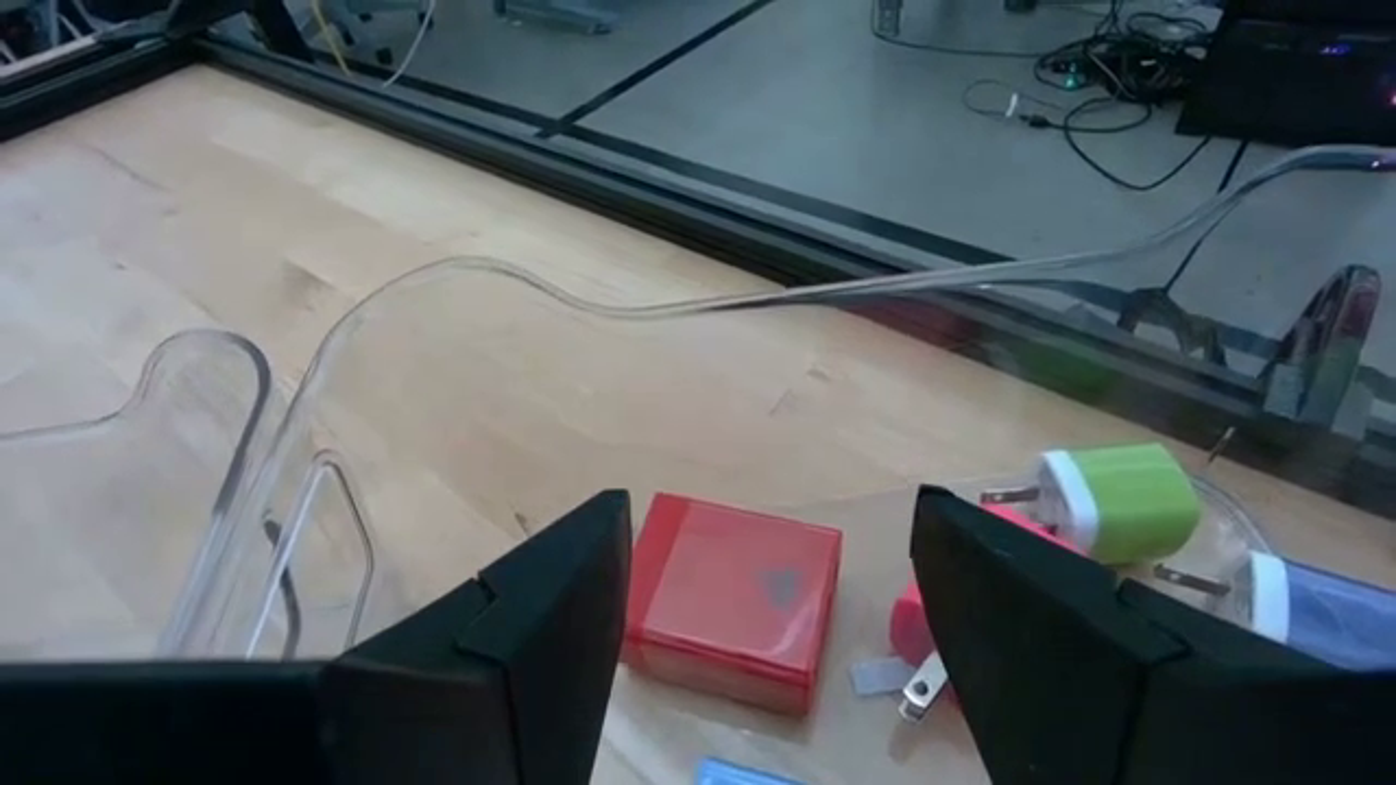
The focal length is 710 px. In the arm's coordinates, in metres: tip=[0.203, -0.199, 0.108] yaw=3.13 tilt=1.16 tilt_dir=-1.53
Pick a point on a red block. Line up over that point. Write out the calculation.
Red block: pixel (733, 568)
Spot straight below the gripper: (794, 759)
Error right in the picture ≈ -0.011 m
Error up in the picture ≈ 0.039 m
Picture right, in the arm's axes = (cos(yaw), sin(yaw)) = (cos(3.13), sin(3.13)) = (-1.000, 0.012)
Picture up, in the arm's axes = (-sin(yaw), cos(yaw)) = (-0.012, -1.000)
Move = error right × picture right + error up × picture up = -0.011 × (-1.000, 0.012) + 0.039 × (-0.012, -1.000) = (0.011, -0.039) m
Goal = tip + move = (0.203, -0.199) + (0.011, -0.039) = (0.214, -0.238) m
Distance to move = √(0.011² + (-0.039)²) = 0.041 m
Already lined up (within 0.02 m)? 0.041 ≥ 0.02, so no
